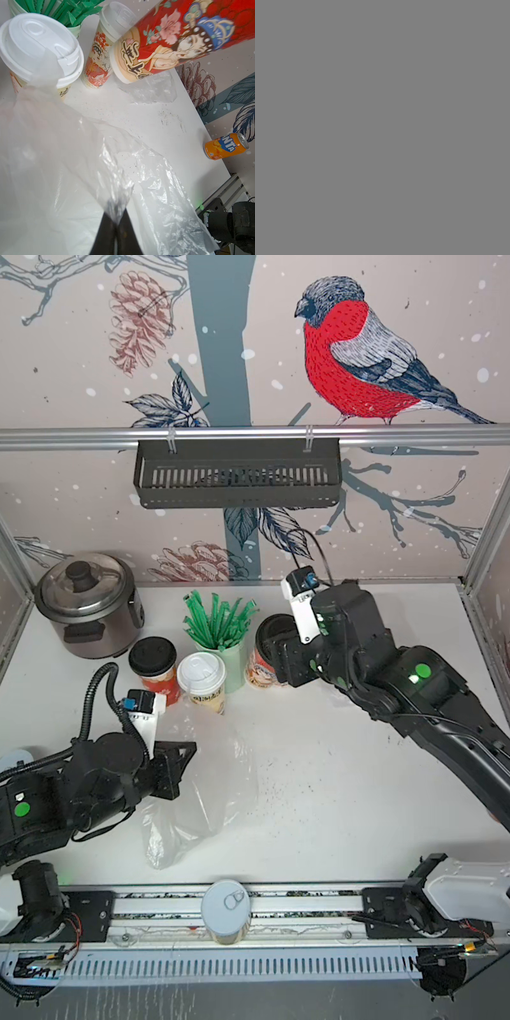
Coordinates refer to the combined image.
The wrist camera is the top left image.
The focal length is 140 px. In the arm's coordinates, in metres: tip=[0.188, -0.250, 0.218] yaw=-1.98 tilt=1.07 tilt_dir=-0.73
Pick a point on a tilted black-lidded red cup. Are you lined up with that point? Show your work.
Tilted black-lidded red cup: pixel (165, 44)
Going straight down, the gripper lands at: (56, 209)
Offset right in the picture ≈ 0.043 m
Offset up in the picture ≈ 0.145 m
Picture right, in the arm's axes = (cos(yaw), sin(yaw)) = (cos(-1.98), sin(-1.98)) = (-0.398, -0.917)
Picture up, in the arm's axes = (-sin(yaw), cos(yaw)) = (0.917, -0.398)
Move = offset right * picture right + offset up * picture up = 0.043 * (-0.398, -0.917) + 0.145 * (0.917, -0.398) = (0.116, -0.097) m
New position = tip + move = (0.188, -0.250) + (0.116, -0.097) = (0.304, -0.347) m
Distance to move = sqrt(0.116^2 + (-0.097)^2) = 0.151 m
Lined up (within 0.02 m)? 0.151 >= 0.02, so no
